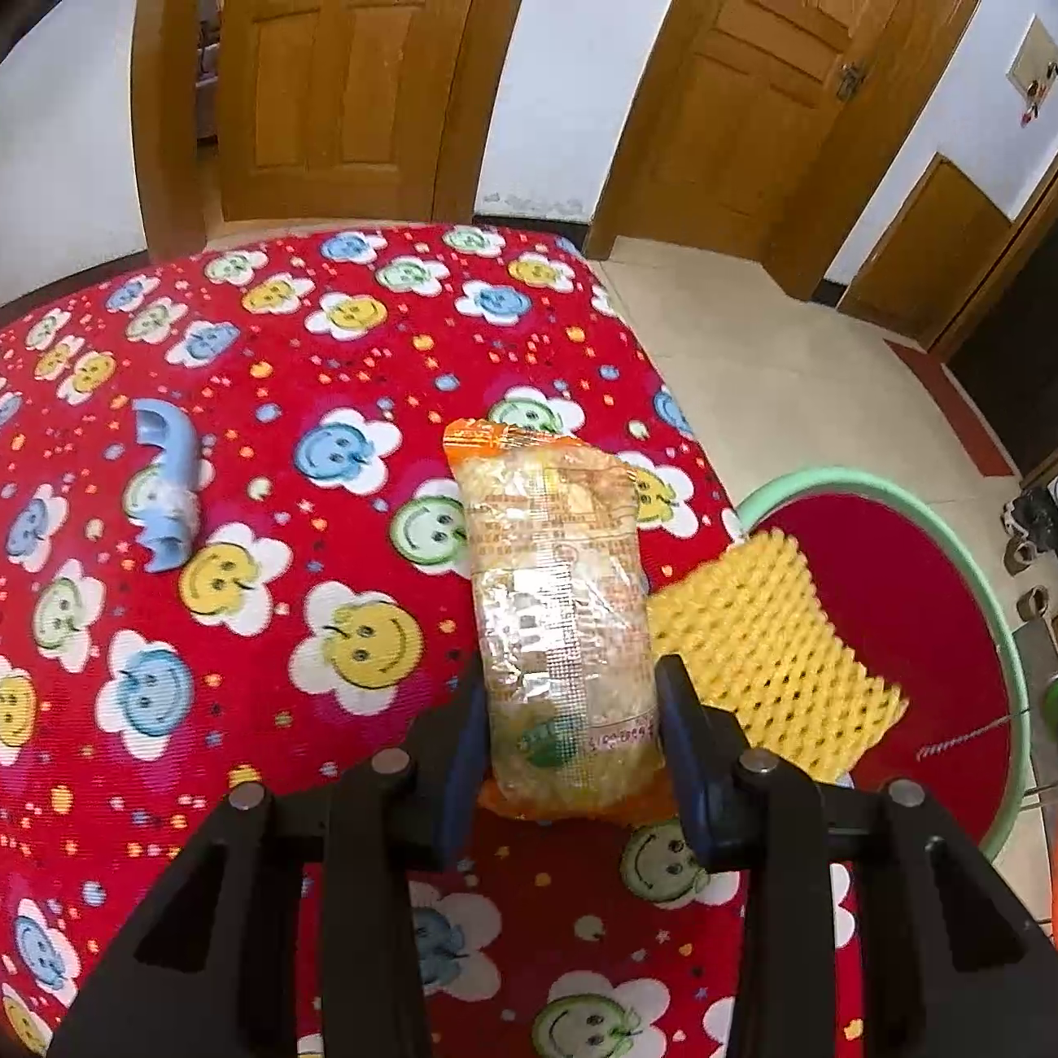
For someone being photographed and looking back at this camera, is the red flowered cloth at (x=196, y=677) on their right or left?
right

Pushing it away from the image centre, which direction does the red flowered cloth at (x=196, y=677) go: right or left?
left

